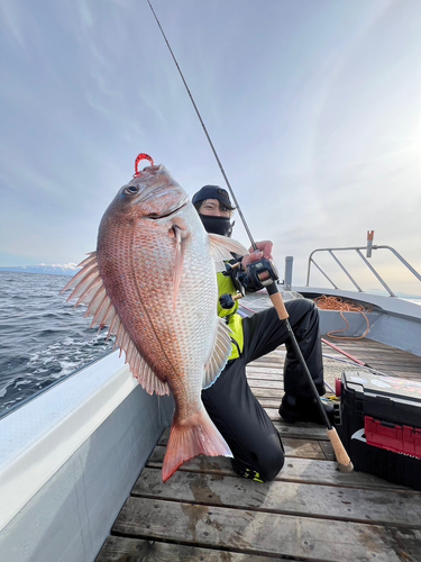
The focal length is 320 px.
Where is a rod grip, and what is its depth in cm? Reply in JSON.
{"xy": [339, 451], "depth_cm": 99.1}
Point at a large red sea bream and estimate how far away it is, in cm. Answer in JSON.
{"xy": [161, 302], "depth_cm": 71.2}
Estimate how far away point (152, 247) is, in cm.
72.1
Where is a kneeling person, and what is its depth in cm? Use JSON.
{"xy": [250, 347], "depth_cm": 125.2}
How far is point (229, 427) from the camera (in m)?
1.046
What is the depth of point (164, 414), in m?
1.243
